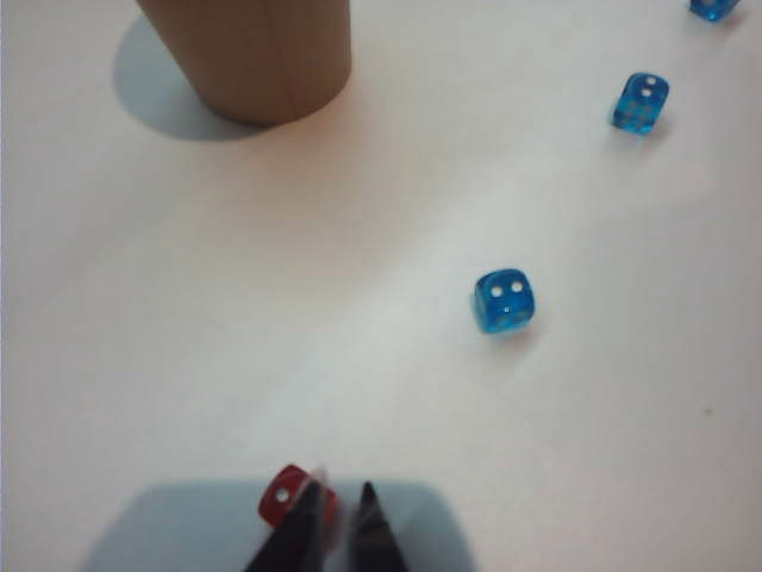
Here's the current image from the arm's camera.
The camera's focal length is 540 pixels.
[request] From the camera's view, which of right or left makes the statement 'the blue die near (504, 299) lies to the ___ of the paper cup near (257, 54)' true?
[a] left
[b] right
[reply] [b]
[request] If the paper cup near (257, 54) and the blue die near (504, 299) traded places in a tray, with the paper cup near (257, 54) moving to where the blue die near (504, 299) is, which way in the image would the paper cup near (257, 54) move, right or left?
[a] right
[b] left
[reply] [a]
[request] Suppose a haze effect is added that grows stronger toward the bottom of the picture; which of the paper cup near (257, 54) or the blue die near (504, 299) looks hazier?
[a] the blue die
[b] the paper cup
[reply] [a]
